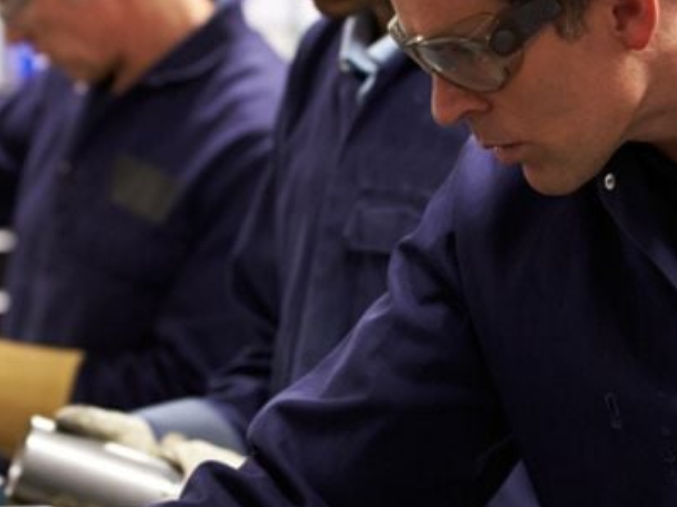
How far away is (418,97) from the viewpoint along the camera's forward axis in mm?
2343

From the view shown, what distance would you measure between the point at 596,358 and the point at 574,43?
0.78ft

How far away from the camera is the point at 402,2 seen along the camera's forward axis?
1743mm

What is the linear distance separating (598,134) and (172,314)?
1450 mm

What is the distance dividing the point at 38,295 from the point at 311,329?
3.13 ft

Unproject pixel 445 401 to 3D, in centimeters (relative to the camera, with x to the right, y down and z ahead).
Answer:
(8, 11, 189)

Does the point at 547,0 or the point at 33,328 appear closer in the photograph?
the point at 547,0

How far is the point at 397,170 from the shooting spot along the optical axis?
7.67 feet

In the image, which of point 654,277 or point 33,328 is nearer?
point 654,277

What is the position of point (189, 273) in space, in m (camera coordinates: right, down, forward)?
(-0.18, 0.02, 3.12)

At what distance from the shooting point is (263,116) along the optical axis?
3.12 m

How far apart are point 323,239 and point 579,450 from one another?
1.94 ft

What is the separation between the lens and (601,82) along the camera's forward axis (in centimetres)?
171

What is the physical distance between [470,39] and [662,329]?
0.81 ft

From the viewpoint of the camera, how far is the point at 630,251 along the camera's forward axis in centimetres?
181

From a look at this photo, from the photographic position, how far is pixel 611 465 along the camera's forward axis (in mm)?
1831

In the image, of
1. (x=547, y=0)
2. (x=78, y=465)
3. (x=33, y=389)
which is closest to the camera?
(x=547, y=0)

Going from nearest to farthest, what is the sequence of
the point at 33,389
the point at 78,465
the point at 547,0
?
1. the point at 547,0
2. the point at 78,465
3. the point at 33,389

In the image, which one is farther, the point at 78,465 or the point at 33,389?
the point at 33,389

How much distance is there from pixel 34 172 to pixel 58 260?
0.90ft

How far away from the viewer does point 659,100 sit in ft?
5.70

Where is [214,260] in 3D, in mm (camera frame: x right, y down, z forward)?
(-146, 8, 3095)

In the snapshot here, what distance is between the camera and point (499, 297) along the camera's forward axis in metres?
1.86
